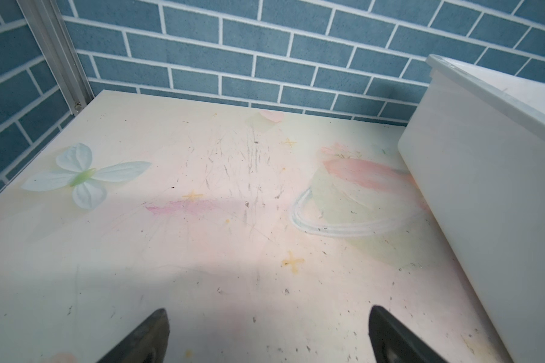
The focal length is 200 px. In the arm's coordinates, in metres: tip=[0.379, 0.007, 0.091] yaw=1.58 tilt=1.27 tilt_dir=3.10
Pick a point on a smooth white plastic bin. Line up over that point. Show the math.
Smooth white plastic bin: pixel (482, 144)
Spot straight below the gripper: (246, 357)
Error right in the picture ≈ 0.230 m
Error up in the picture ≈ 0.161 m
Picture right, in the arm's axes = (cos(yaw), sin(yaw)) = (cos(1.58), sin(1.58)) = (-0.009, 1.000)
Picture up, in the arm's axes = (-sin(yaw), cos(yaw)) = (-1.000, -0.009)
Move = error right × picture right + error up × picture up = 0.230 × (-0.009, 1.000) + 0.161 × (-1.000, -0.009) = (-0.163, 0.229) m
Goal = tip + move = (0.379, 0.007) + (-0.163, 0.229) = (0.216, 0.236) m
Length of the move = √((-0.163)² + 0.229²) = 0.281 m
Lined up to begin with (within 0.02 m)? 0.281 ≥ 0.02, so no
